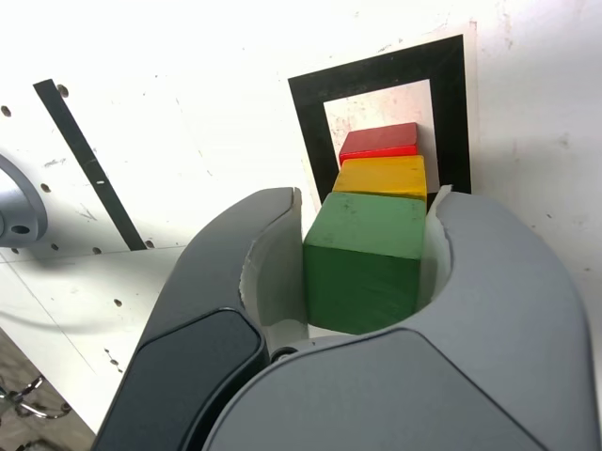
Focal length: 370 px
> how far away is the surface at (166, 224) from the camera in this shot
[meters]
0.308m, roughly.
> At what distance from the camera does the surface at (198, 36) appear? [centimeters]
Estimated at 22.0cm.
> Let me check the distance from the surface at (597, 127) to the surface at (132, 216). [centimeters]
Looks like 32.8cm.
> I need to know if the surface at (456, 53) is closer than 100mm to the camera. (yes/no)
no
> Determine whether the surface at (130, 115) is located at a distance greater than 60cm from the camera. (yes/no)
no
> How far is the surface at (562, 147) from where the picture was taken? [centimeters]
Its depth is about 20.3cm.
